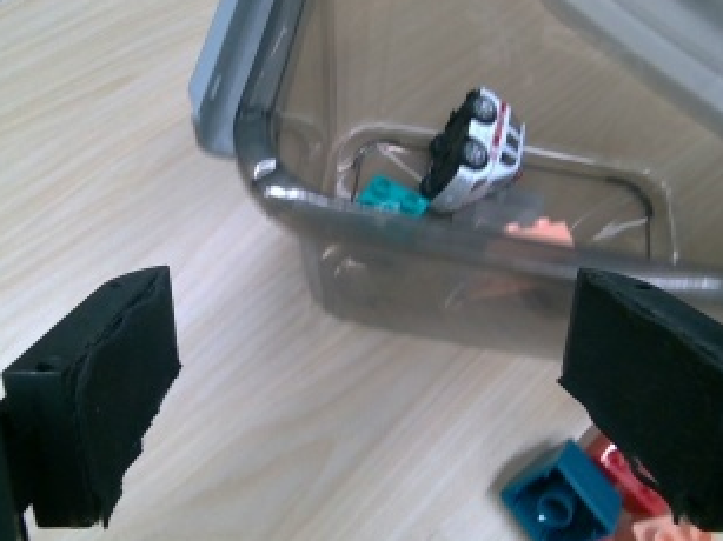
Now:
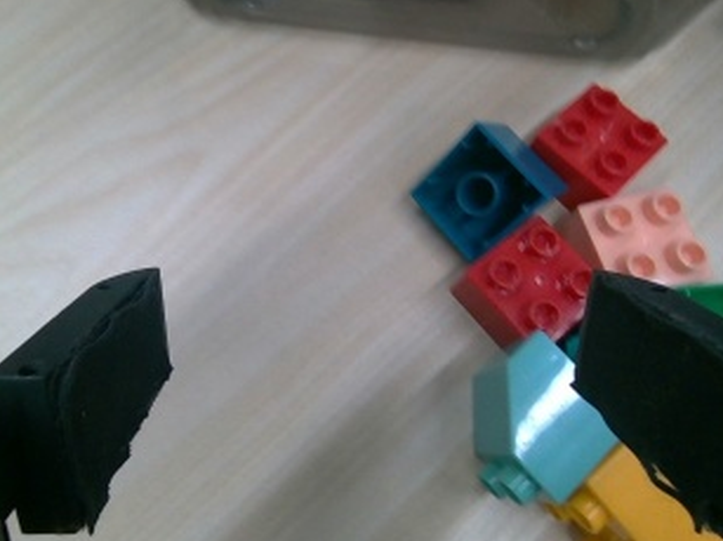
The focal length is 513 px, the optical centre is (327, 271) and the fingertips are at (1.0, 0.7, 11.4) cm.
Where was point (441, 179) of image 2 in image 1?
[526, 494]
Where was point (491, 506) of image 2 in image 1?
out of view
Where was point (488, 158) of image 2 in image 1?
[562, 485]
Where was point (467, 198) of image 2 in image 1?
[545, 510]
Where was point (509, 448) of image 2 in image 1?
out of view
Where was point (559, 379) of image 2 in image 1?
out of view
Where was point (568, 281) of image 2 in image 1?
out of view
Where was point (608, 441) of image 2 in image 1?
out of view
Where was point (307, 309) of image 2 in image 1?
out of view
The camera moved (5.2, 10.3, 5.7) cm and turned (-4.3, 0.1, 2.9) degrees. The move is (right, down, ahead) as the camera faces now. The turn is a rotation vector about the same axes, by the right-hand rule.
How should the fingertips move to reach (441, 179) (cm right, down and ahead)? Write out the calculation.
Match in image 1: (526, 494)
Lens distortion: small
Corrected for the turn = (526, 494) rotated by (4.3, -0.1, -2.9) degrees = (529, 440)
Parallax in y = 440 − 179 = 261 px
Pixels from centre = 440 − 271 = 169 px
Depth = (focal length × move down − pixels from centre × move ahead) ÷ parallax = (513 × 10.3 − 169 × 5.7) ÷ 261 = (5283.9 − 963.3) ÷ 261 = 4320.6 ÷ 261 = 16.6 cm
Right of the camera = (x − centre x) × depth ÷ focal length = (441 − 327) × 16.6 ÷ 513 = 3.7 cm
Down from the camera = (y − centre y) × depth ÷ focal length = (179 − 271) × 16.6 ÷ 513 = -3.0 cm
From the fingertips = (right, down, depth) − fingertips = (3.7, -3.0, 16.6) − (1.0, 0.7, 11.4) = (2.7, -3.7, 5.2) cm
Would the fingertips close on that exact spot? no
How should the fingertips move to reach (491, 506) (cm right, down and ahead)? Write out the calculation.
Match in image 1: out of view, so can't triangulate
Depth ≈ 14.9 cm
Right of the camera = (x − centre x) × depth ÷ focal length = (491 − 327) × 14.9 ÷ 513 = 4.8 cm
Down from the camera = (y − centre y) × depth ÷ focal length = (506 − 271) × 14.9 ÷ 513 = 6.8 cm
From the fingertips = (right, down, depth) − fingertips = (4.8, 6.8, 14.9) − (1.0, 0.7, 11.4) = (3.8, 6.1, 3.5) cm
Would the fingertips close on that exact spot? no
